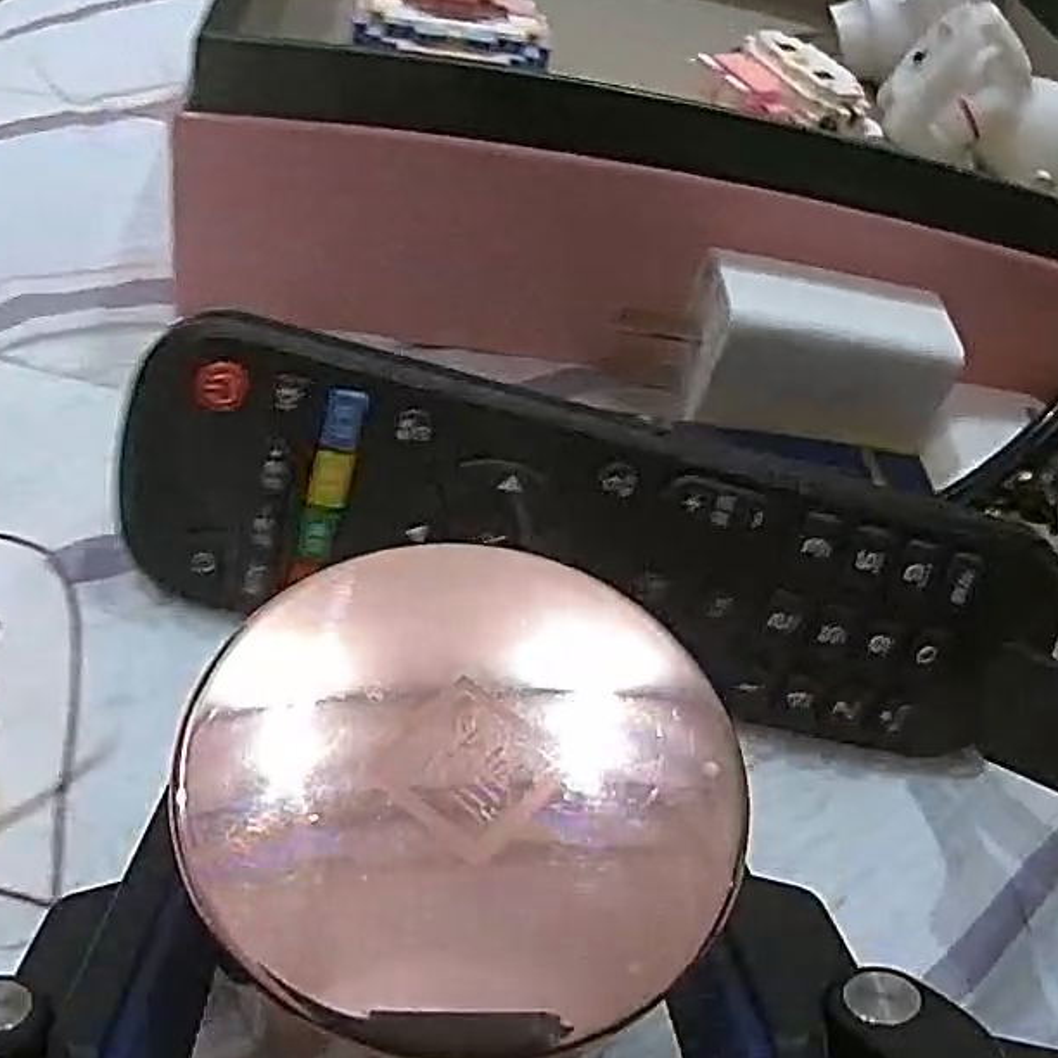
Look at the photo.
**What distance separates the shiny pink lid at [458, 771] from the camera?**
Maybe 0.085 m.

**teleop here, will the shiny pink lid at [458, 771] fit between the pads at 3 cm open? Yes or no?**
no

